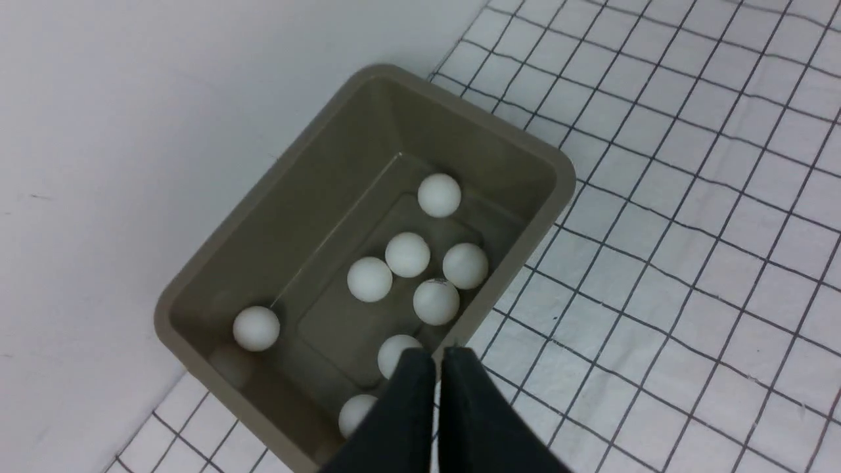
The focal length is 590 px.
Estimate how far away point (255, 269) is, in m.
0.521
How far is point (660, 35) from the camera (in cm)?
57.3
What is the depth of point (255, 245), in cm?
50.7
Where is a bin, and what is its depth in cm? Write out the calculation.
Location: (198, 276)
Opposite edges: (231, 411), (491, 115)
Span in the image = sqrt((491 - 231)^2 + (411 - 115)^2) = 394 px
Real span ≈ 29.8 cm
Depth = focal length * real span / span in the image = 590 * 29.8 / 394 = 44.6 cm
